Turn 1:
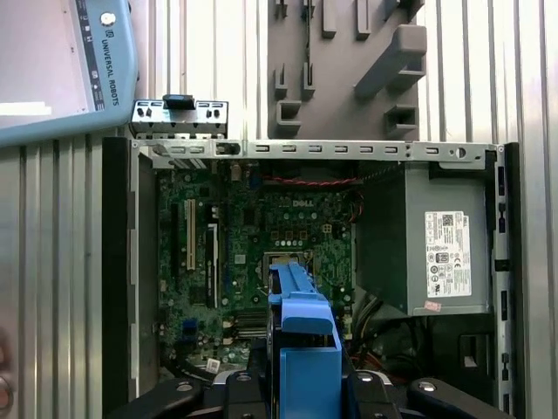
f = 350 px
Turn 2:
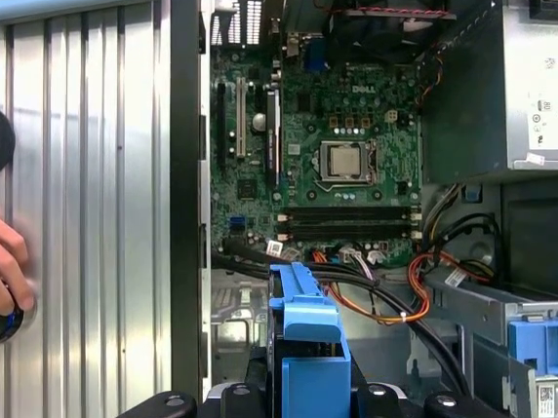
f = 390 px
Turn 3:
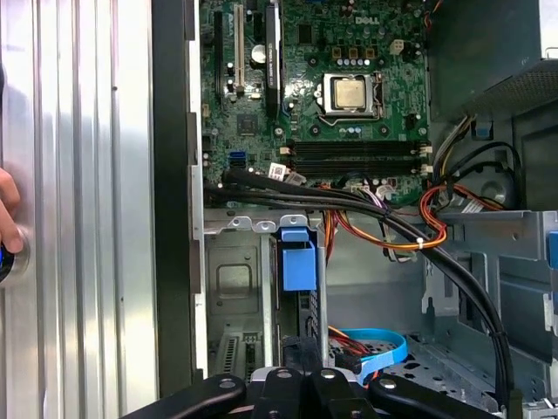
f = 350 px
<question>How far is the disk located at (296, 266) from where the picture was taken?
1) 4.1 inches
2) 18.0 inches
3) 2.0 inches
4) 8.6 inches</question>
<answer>4)</answer>
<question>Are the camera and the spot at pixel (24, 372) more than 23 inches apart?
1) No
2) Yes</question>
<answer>1)</answer>
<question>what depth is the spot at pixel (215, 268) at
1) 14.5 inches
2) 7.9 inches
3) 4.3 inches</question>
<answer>1)</answer>
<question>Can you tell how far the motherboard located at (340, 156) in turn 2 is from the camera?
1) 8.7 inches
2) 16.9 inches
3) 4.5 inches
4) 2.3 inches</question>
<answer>2)</answer>
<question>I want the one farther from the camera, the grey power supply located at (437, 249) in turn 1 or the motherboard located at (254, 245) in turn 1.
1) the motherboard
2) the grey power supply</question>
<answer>1)</answer>
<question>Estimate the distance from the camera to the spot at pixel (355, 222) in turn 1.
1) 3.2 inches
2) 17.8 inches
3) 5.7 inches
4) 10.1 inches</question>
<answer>2)</answer>
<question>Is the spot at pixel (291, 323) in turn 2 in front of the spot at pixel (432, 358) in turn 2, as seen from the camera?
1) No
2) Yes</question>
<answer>2)</answer>
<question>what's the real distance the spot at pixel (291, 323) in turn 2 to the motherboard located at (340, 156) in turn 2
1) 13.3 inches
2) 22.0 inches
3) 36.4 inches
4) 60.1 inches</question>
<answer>1)</answer>
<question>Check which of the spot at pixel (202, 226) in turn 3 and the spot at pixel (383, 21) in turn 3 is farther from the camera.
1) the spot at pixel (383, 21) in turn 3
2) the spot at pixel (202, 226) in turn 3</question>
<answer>1)</answer>
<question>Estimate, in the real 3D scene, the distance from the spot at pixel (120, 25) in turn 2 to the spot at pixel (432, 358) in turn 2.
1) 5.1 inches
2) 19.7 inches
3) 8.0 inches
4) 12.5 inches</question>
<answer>2)</answer>
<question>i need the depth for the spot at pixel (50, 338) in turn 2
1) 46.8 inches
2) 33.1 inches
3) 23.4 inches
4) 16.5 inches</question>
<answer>4)</answer>
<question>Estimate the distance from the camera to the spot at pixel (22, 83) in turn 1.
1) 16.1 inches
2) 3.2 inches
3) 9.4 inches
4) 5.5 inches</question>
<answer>1)</answer>
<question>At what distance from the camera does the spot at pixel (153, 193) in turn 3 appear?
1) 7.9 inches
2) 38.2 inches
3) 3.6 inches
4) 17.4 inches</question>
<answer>1)</answer>
